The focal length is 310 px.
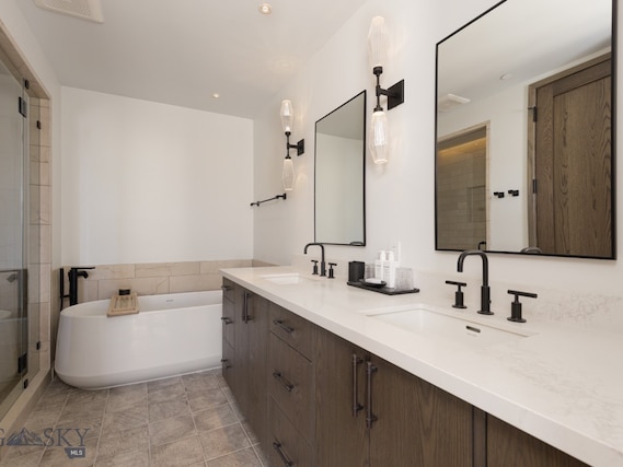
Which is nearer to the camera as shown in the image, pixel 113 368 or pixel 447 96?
pixel 447 96

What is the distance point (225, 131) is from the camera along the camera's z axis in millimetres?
3589

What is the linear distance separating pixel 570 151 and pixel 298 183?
190 cm

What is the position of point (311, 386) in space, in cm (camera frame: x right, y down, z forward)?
(0, 55, 111)

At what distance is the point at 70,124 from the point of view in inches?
113

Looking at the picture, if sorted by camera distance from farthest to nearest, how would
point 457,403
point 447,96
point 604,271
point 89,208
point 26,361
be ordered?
1. point 89,208
2. point 26,361
3. point 447,96
4. point 604,271
5. point 457,403

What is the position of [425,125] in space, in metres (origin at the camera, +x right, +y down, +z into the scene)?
(0.54, -0.51, 1.46)

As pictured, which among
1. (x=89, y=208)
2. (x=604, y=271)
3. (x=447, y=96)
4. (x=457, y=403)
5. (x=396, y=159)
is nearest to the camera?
(x=457, y=403)

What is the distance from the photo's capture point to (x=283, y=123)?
104 inches

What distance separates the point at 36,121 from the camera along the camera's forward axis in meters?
2.41

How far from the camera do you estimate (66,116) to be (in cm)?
287

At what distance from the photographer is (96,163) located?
9.79 feet

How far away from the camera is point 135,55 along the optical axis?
92.4 inches

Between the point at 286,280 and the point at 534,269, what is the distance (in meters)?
1.49

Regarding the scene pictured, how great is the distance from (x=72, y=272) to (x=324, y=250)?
2.37 m

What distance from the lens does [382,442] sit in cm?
81

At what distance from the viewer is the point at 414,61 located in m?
1.51

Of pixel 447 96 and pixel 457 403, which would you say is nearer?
pixel 457 403

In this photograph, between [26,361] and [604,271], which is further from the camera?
[26,361]

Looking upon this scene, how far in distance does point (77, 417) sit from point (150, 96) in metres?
2.81

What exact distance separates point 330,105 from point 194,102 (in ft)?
5.85

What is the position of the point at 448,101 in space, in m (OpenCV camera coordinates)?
(0.60, -0.58, 1.36)

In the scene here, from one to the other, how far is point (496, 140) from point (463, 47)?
0.45 metres
